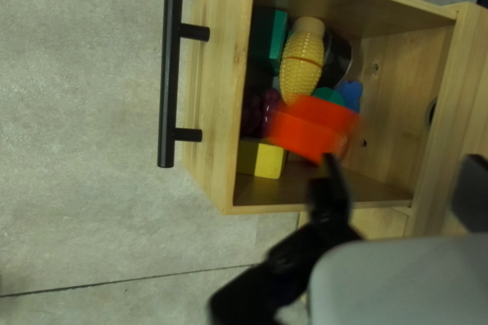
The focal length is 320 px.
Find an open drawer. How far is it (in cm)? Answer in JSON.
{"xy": [216, 114], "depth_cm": 21.7}
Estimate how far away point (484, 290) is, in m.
0.067
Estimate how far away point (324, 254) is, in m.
0.083
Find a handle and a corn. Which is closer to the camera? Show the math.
Handle: at (169, 90), depth ≈ 23.3 cm
Corn: at (302, 63), depth ≈ 28.0 cm
Compare the depths: 23.3 < 28.0
Closer: handle
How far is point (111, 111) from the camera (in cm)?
28.8
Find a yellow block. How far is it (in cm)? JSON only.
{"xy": [262, 159], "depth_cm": 28.0}
